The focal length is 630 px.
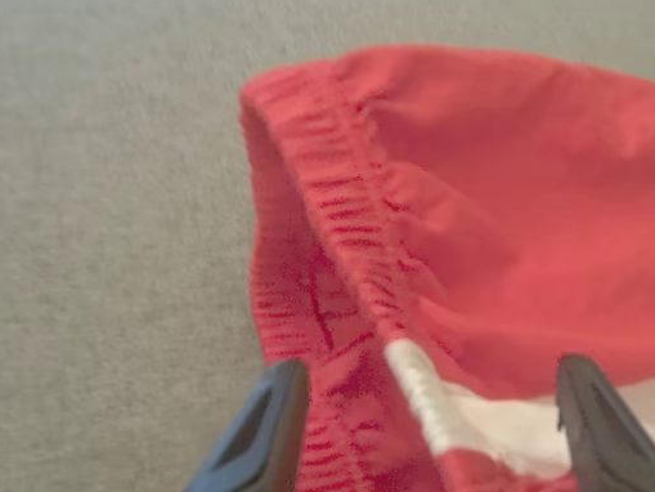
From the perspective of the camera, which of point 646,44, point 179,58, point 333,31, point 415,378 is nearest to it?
point 415,378

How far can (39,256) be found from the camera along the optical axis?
0.579 feet

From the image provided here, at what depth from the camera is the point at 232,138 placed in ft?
0.71

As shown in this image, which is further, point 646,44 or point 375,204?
point 646,44

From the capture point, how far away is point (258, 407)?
91mm

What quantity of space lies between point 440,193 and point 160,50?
0.14 m

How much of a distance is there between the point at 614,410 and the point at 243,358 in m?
0.10

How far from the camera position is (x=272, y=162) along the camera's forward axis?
142 mm

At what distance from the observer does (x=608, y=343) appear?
15.0 cm

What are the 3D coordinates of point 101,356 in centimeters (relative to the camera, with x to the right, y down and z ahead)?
(-5.5, 2.7, 16.1)

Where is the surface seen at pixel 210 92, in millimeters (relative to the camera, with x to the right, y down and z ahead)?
(-39, -51, 230)

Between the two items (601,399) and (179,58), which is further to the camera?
(179,58)

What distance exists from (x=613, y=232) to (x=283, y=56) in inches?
5.54

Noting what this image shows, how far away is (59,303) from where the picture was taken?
0.17 metres

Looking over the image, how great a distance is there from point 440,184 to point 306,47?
5.26 inches

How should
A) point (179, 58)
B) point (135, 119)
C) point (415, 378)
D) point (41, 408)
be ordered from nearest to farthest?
point (415, 378) < point (41, 408) < point (135, 119) < point (179, 58)

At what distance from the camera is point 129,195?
0.19 m

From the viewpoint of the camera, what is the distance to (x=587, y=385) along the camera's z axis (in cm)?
8.9

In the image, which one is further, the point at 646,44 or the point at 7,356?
the point at 646,44

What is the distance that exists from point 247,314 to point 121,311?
31 mm

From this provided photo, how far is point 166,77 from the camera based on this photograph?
23.1 cm

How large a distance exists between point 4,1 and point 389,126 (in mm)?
171

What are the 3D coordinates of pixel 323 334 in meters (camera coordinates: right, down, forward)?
(-0.001, 0.021, 0.150)
